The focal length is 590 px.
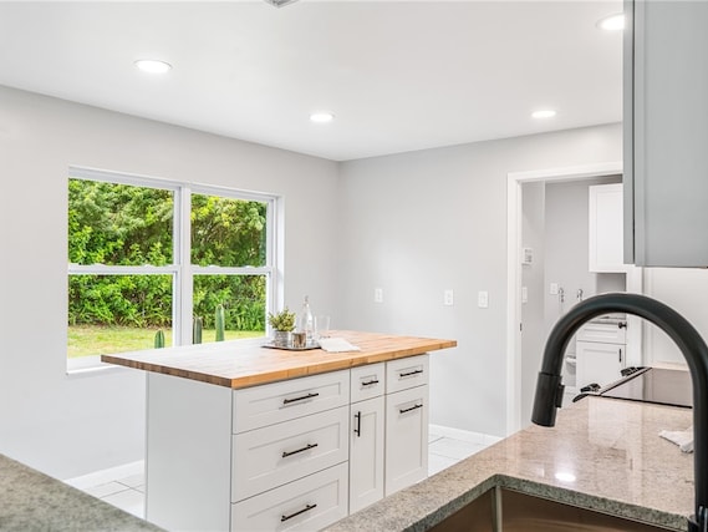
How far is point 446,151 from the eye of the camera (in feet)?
15.2

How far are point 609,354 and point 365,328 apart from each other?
7.01 ft

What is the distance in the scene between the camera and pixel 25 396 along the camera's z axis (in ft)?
10.4

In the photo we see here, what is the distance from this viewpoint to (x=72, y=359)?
3.50m

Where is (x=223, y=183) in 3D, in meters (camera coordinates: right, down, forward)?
(-0.96, -0.60, 4.29)

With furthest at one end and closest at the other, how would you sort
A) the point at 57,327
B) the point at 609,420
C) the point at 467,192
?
1. the point at 467,192
2. the point at 57,327
3. the point at 609,420

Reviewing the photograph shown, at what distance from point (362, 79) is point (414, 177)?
192 centimetres

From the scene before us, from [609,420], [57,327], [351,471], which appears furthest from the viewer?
[57,327]

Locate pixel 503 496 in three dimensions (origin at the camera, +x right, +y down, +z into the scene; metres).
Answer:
(0.33, 0.50, 1.30)

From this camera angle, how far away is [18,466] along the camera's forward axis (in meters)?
1.12

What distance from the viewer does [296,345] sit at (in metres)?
2.99

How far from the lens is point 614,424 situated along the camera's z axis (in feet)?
5.75

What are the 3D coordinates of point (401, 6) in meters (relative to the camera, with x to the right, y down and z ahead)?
(0.17, -0.95, 2.16)

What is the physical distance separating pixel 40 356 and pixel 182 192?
4.68 ft

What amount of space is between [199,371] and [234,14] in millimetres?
1386

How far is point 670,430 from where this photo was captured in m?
1.68

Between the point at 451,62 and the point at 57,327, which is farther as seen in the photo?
the point at 57,327

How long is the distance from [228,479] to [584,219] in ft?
15.8

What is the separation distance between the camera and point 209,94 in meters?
3.21

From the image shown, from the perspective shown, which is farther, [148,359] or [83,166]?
[83,166]

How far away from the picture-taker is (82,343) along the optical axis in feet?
11.7

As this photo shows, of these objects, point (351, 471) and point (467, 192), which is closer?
point (351, 471)

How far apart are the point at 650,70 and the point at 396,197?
4357 millimetres
